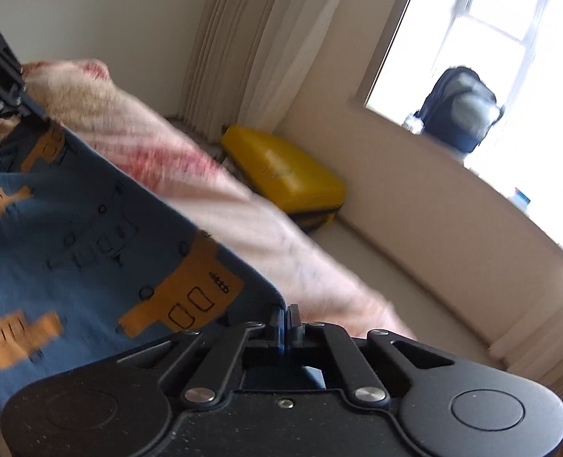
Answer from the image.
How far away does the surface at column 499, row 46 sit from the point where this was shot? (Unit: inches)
45.4 inches
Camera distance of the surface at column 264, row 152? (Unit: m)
1.329 metres
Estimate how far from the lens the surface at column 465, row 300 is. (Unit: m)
1.131 metres
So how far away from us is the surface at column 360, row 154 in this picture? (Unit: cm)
134.6 centimetres
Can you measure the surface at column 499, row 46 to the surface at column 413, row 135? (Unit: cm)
108.1 centimetres
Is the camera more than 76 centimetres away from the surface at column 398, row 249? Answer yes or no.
yes
